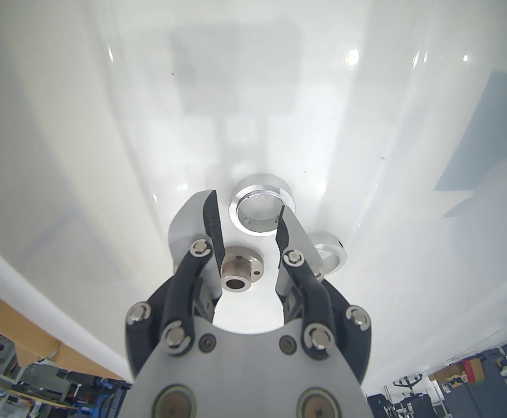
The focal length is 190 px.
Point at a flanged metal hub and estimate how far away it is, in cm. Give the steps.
Location: (237, 274)
Endpoints: (240, 292), (244, 245)
Span in pixels = √((244 − 240)² + (292 − 245)²) = 47 px
True span ≈ 4.8 cm
Depth = focal length × true span ÷ span in pixels = 190 × 4.8 ÷ 47 = 19.4 cm
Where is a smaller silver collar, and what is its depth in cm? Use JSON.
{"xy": [331, 257], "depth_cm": 18.0}
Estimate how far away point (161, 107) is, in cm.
11.3
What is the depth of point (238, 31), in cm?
9.1
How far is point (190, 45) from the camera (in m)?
0.095
